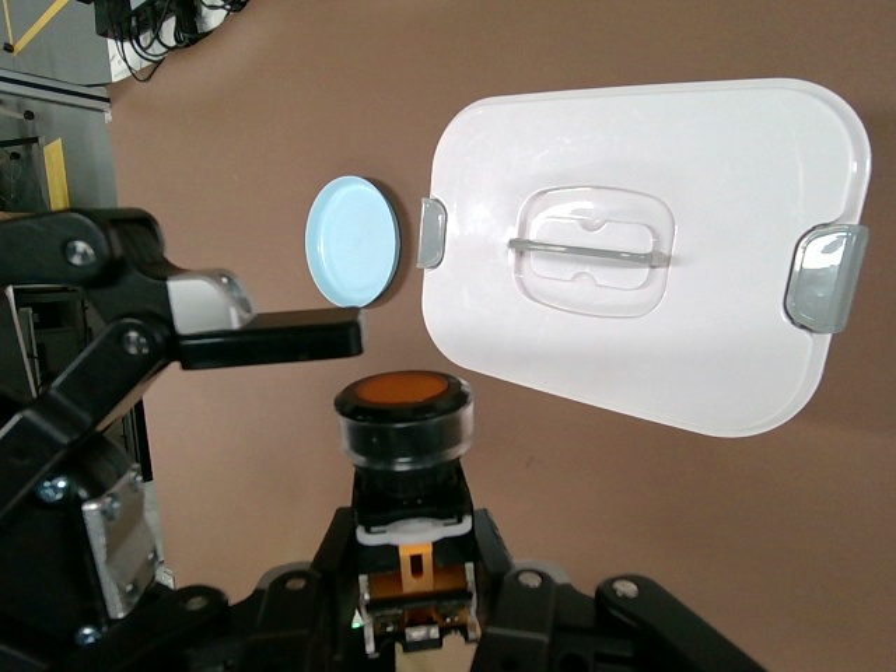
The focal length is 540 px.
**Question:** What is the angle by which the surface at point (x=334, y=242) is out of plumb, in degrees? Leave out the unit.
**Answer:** 89

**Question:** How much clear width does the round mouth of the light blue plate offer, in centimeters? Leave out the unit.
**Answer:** 16.1

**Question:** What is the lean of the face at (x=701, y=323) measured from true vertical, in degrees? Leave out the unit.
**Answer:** 89

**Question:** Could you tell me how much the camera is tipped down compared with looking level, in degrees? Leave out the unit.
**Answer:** 52

